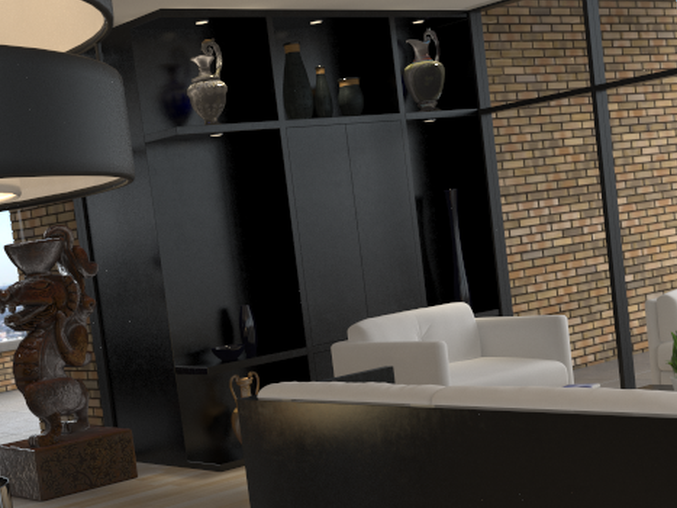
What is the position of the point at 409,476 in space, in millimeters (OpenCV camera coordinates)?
(238, 748, 4281)

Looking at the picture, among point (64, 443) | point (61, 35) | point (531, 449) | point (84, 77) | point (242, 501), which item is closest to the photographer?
point (84, 77)

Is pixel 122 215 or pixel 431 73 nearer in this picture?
pixel 122 215

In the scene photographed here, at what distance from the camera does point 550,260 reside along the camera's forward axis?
8.91m

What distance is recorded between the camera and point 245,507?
6.48 metres

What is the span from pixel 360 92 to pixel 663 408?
5291mm

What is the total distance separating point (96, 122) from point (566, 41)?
8205 mm

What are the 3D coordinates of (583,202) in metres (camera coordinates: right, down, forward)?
(1.61, -0.33, 8.66)

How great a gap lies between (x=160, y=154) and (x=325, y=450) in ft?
11.9

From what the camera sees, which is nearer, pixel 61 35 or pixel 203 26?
pixel 61 35

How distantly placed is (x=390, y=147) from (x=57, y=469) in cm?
307

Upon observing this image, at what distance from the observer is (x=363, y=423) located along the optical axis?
443 centimetres

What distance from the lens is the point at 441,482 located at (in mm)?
4170

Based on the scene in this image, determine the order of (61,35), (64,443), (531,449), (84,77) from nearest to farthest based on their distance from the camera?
(84,77), (61,35), (531,449), (64,443)

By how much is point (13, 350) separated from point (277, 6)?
2.71 m

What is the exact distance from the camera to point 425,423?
4.20m

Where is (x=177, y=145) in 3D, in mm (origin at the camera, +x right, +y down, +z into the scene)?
(-995, -662, 7918)

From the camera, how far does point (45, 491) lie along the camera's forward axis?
7264 mm

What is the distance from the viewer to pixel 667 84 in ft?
26.6

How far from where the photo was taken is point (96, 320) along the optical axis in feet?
27.6

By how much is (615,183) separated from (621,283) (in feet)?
2.13

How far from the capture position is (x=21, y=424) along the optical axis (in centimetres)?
802
